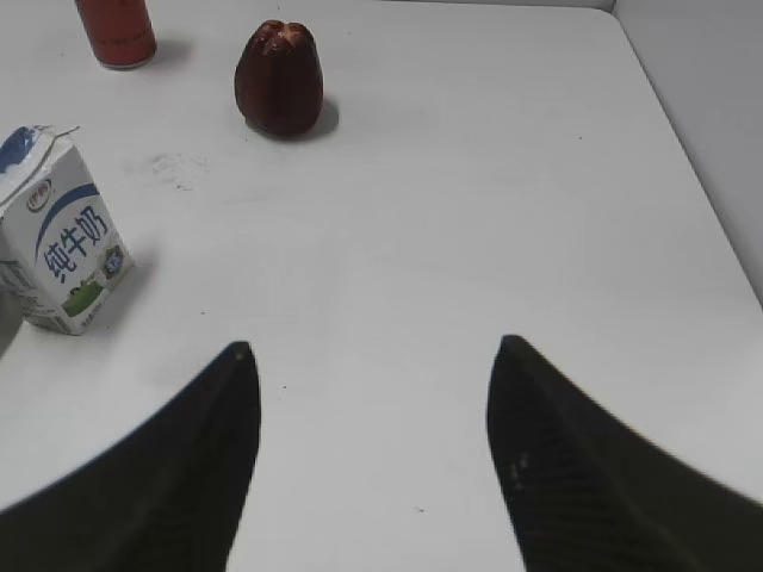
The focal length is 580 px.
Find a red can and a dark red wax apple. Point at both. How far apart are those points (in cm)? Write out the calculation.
Red can: pixel (116, 26), depth ≈ 46.3 cm
Dark red wax apple: pixel (279, 78), depth ≈ 39.4 cm
Gap in the image plane ≈ 15.3 cm
Depth gap = 46.3 - 39.4 = 6.9 cm
Straight-line distance = √(gap in the image plane² + depth gap²) = √(15.3² + 6.9²) = 16.8 cm
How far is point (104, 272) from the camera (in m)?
0.337
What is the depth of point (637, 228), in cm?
37.5
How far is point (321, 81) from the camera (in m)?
0.414
